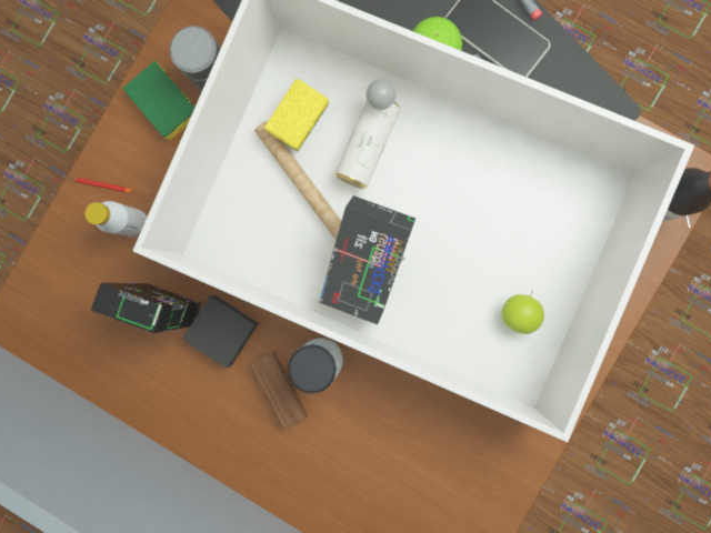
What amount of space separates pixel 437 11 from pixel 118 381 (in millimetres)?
757

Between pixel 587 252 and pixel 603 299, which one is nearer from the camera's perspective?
pixel 603 299

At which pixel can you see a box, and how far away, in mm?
(146,307), 834 mm

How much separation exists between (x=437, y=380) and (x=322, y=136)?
1.381 feet

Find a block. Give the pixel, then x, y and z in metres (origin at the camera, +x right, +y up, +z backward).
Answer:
(279, 390), at (-0.114, -0.186, -0.964)

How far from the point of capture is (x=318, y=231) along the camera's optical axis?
989mm

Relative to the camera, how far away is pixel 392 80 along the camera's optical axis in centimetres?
99.0

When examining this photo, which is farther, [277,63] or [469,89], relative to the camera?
[277,63]

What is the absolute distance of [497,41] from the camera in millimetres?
978

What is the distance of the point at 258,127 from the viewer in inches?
38.36

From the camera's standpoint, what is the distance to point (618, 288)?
2.701 ft

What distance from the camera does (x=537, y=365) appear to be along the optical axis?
0.963 meters

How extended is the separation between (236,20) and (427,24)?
0.274 m

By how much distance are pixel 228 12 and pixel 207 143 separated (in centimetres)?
25.1

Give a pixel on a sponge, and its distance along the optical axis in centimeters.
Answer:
[160,100], 98.7 centimeters

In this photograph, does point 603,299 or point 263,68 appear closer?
point 603,299

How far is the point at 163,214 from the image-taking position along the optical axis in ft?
2.823

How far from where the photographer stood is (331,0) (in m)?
0.830

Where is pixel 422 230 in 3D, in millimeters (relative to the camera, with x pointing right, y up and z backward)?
(102, 55, -980)

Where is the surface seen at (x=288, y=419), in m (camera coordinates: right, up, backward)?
(-0.100, -0.228, -0.962)
